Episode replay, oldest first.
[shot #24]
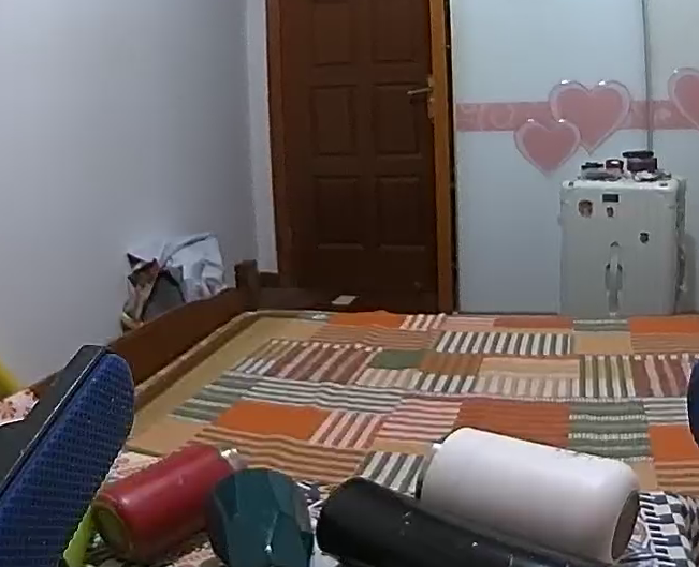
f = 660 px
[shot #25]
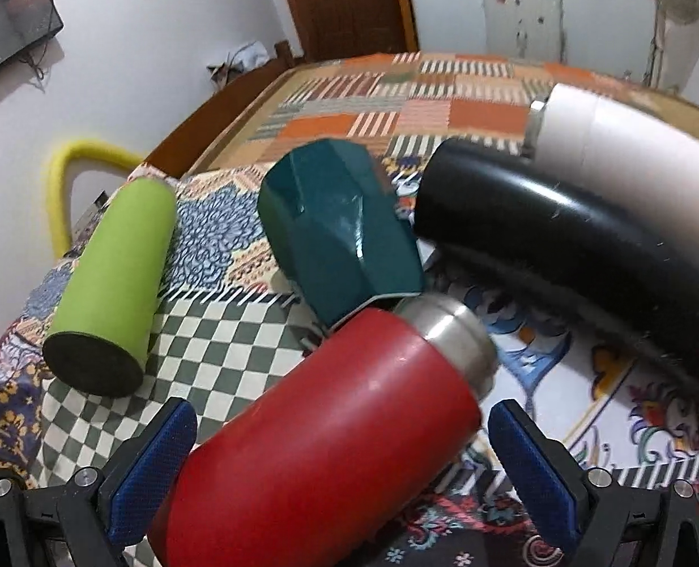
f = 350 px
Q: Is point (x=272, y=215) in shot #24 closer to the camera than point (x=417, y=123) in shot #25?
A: no
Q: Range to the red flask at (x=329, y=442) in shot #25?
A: 0.09 m
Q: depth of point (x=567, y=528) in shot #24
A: 0.37 m
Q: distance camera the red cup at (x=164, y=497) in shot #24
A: 0.45 m
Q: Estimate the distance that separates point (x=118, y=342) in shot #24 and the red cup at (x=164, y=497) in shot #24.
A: 0.77 m
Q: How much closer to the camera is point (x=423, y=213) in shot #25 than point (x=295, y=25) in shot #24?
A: 2.78 m
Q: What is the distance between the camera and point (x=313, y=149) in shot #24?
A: 3.06 m
